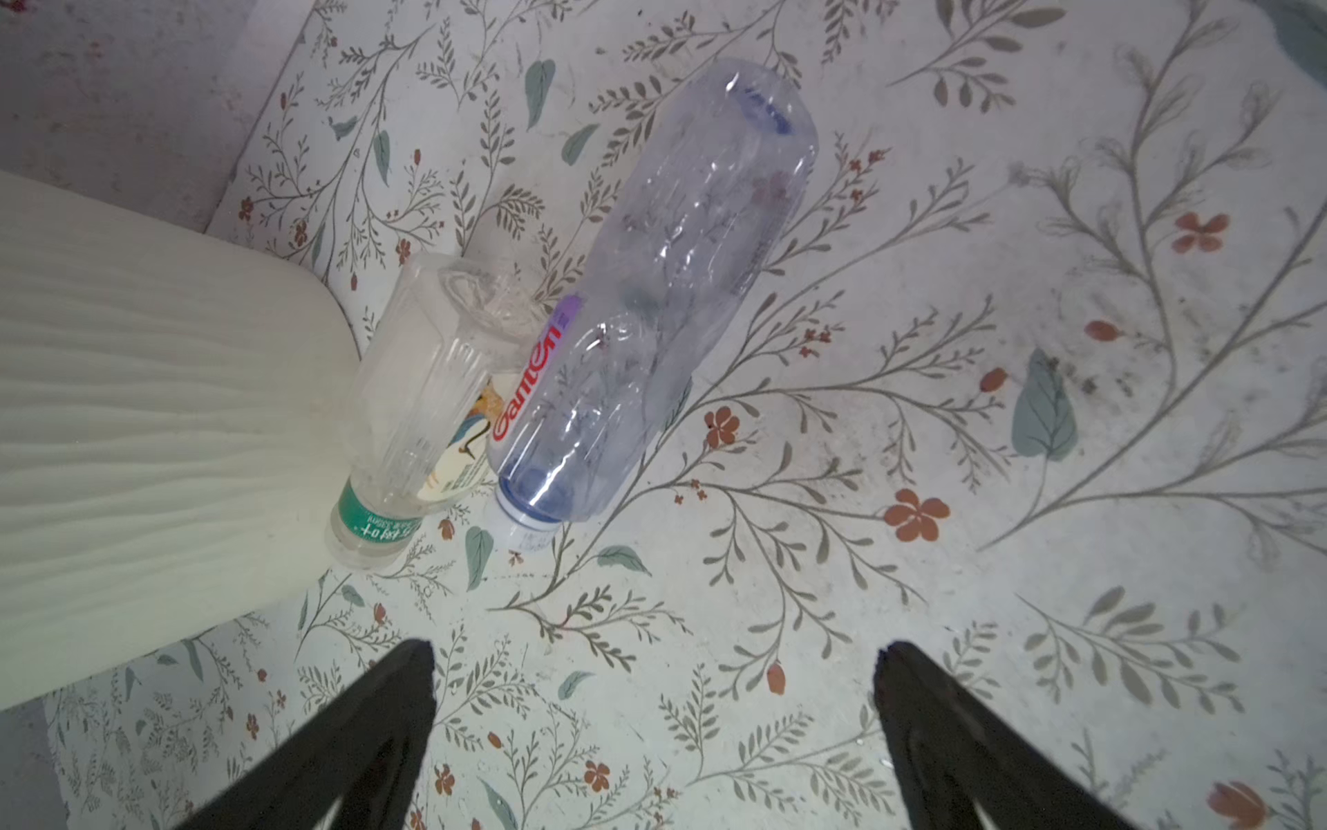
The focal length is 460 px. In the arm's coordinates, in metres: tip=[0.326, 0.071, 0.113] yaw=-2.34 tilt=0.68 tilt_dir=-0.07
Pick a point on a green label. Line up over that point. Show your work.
Green label: at (370, 526)
Going straight down, the gripper lands at: (771, 548)
Error right in the image ≈ -0.182 m
Error up in the image ≈ 0.000 m
Image right, in the arm's axes = (cos(yaw), sin(yaw)) = (cos(-2.34), sin(-2.34)) = (-0.696, -0.718)
Image up, in the arm's axes = (-sin(yaw), cos(yaw)) = (0.718, -0.696)
Move = error right × image right + error up × image up = -0.182 × (-0.696, -0.718) + 0.000 × (0.718, -0.696) = (0.127, 0.131) m
Target = tip + move = (0.326, 0.071) + (0.127, 0.131) = (0.453, 0.202) m
Length of the move = √(0.127² + 0.131²) = 0.182 m
Lined up already (within 0.02 m)? 0.182 ≥ 0.02, so no
